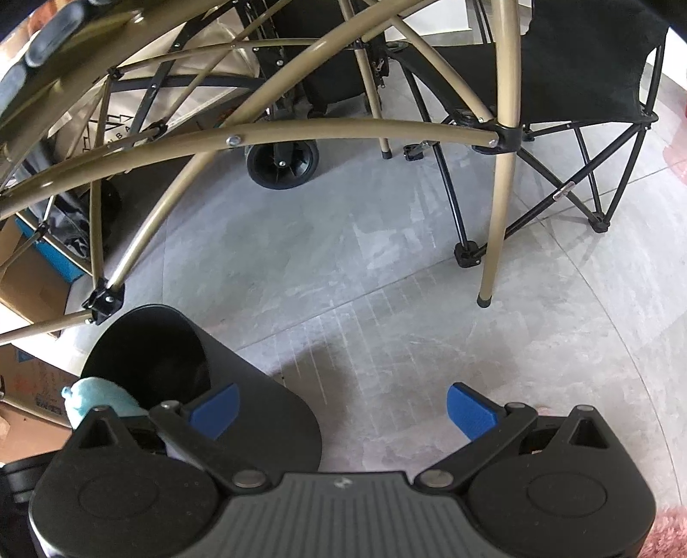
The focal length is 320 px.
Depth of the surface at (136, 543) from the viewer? 3.2 centimetres, roughly.
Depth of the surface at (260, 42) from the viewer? 37.4 centimetres, roughly.
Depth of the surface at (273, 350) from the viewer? 53.5 centimetres, roughly.
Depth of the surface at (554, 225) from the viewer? 50.3 centimetres, roughly.
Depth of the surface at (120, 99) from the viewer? 43.5 centimetres, roughly.
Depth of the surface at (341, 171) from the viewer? 70.1 centimetres, roughly.
